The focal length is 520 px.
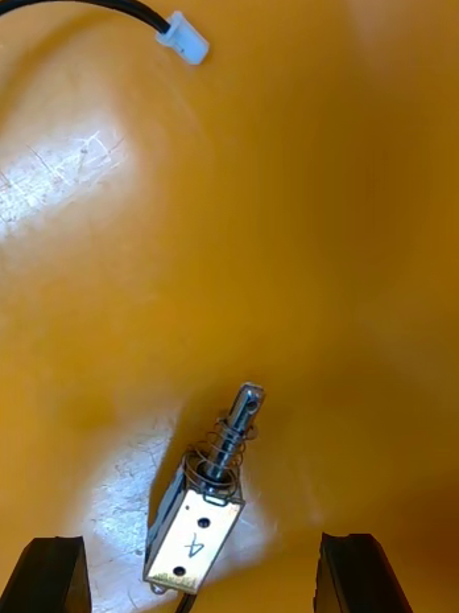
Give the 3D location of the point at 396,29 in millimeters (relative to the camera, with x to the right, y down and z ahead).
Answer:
(32, -52, 99)

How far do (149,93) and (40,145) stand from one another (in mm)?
23

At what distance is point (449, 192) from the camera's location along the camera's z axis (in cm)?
11.0

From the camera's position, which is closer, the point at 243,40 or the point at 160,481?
the point at 243,40

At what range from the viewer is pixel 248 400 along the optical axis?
109mm

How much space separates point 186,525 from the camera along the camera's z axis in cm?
11.1

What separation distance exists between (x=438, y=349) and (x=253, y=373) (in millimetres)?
43

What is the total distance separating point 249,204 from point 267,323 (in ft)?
0.086

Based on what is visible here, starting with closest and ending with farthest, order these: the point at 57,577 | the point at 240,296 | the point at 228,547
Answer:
the point at 57,577 < the point at 240,296 < the point at 228,547

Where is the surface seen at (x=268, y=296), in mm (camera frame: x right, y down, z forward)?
(8, -2, 113)

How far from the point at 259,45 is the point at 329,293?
0.052 meters

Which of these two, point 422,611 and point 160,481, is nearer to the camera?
point 160,481

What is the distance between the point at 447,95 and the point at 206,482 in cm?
9.3

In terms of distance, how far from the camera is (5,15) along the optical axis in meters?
0.091

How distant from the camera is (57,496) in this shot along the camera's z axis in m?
0.123

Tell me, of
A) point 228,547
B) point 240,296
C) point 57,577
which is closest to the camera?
point 57,577

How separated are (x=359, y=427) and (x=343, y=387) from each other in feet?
0.038

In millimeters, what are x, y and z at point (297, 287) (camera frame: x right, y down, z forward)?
(15, -4, 113)

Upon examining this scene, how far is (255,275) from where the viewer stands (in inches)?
4.37

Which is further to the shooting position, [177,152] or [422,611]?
[422,611]

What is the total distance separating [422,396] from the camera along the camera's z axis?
0.407 ft

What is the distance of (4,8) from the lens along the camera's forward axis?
0.293 ft

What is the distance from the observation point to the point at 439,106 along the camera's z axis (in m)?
0.104
